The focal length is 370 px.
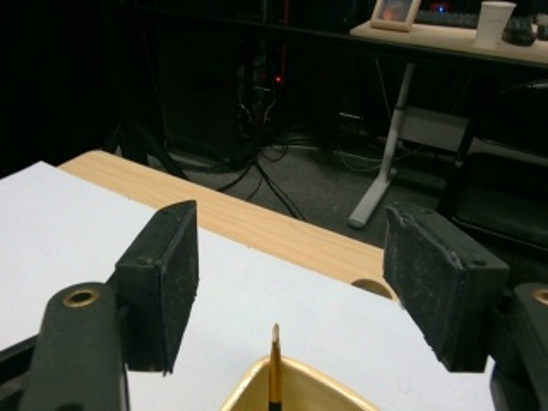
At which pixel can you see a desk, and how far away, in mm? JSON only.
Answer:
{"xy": [499, 47], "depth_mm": 975}

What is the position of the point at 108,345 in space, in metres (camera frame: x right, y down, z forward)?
(-0.024, 0.020, 0.053)

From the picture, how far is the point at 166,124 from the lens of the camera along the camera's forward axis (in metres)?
1.739

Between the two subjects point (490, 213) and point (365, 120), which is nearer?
point (490, 213)

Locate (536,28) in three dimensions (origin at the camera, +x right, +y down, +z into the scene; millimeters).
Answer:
(779, -526, 1122)

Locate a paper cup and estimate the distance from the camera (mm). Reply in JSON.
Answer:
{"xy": [495, 21], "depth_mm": 938}

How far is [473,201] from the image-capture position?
947 mm

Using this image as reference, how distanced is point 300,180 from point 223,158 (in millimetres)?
390

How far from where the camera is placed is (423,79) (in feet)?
5.131

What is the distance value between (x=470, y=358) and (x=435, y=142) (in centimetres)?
164.6

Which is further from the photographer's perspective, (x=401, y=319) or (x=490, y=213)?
(x=490, y=213)

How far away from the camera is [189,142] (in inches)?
70.84

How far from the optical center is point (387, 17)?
1.098m

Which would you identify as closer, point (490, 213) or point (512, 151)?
point (490, 213)

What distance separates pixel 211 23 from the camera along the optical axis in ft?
3.641

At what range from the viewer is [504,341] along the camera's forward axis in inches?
2.57

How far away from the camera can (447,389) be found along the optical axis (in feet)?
1.043

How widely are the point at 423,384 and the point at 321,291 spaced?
126 mm

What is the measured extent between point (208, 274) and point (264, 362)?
21.5 cm
